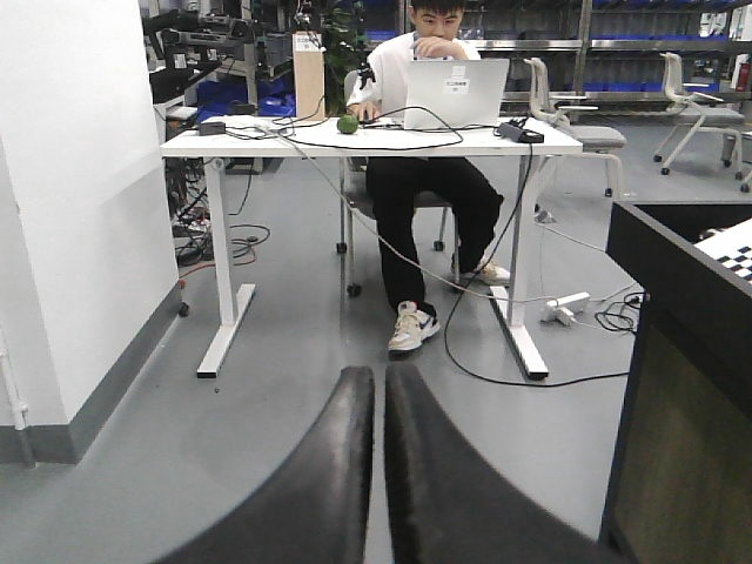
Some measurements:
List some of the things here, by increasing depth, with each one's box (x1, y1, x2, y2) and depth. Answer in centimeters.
black and white checkerboard: [696, 219, 752, 283], 87.2 cm
black power adapter: [494, 122, 544, 143], 169.0 cm
black power adapter: [199, 122, 226, 136], 179.8 cm
green ball: [337, 114, 358, 134], 181.2 cm
silver laptop: [404, 59, 510, 129], 184.9 cm
black power adapter: [230, 102, 257, 115], 215.8 cm
white power strip: [542, 293, 591, 325], 216.0 cm
green plant: [322, 2, 362, 115], 223.9 cm
gray office chair: [336, 70, 459, 297], 231.7 cm

